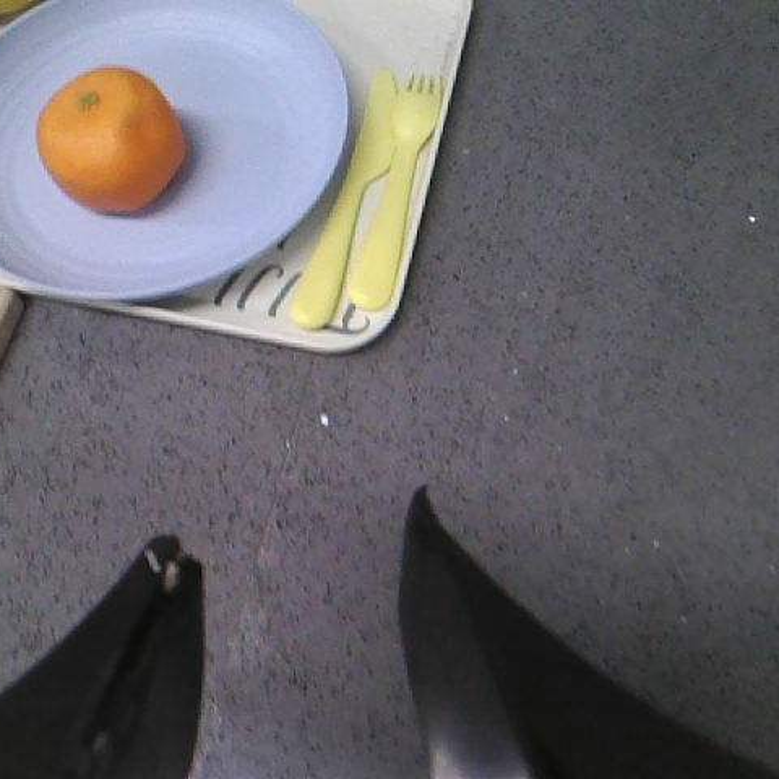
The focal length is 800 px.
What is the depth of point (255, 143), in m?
0.448
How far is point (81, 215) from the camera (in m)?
0.438
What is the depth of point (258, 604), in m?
0.342
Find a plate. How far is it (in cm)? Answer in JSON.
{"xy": [247, 72], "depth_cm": 47.0}
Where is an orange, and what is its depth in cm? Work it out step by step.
Position in the image: (111, 137)
Edges: (58, 182), (166, 98)
Span in the image = √((166 - 58)² + (182 - 98)²) = 137 px
Real span ≈ 6.8 cm
Depth = focal length × real span / span in the image = 800 × 6.8 / 137 = 39.7 cm
